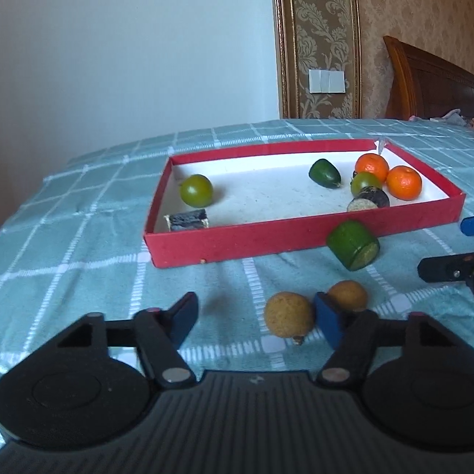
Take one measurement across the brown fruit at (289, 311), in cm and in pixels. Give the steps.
Actual span ≈ 2.6 cm
Edges: (286, 337), (292, 292)
Span in pixels = √((292 − 286)² + (337 − 292)²) = 45 px
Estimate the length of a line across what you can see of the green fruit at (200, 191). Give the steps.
Actual span ≈ 3.5 cm
Edges: (179, 191), (213, 191)
Span in pixels = 213 − 179 = 34 px
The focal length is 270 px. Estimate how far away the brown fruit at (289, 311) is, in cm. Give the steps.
Distance from the camera = focal length × actual span / span in pixels = 270 × 2.6 / 45 = 15.6 cm
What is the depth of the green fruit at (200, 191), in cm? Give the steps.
Distance from the camera = focal length × actual span / span in pixels = 270 × 3.5 / 34 = 27.8 cm
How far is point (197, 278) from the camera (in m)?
0.201
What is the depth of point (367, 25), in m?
0.888
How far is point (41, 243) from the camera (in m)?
0.250
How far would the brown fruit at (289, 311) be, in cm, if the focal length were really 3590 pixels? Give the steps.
Distance from the camera = focal length × actual span / span in pixels = 3590 × 2.6 / 45 = 207.4 cm
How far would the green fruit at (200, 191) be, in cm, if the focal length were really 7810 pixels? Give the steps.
Distance from the camera = focal length × actual span / span in pixels = 7810 × 3.5 / 34 = 804.0 cm
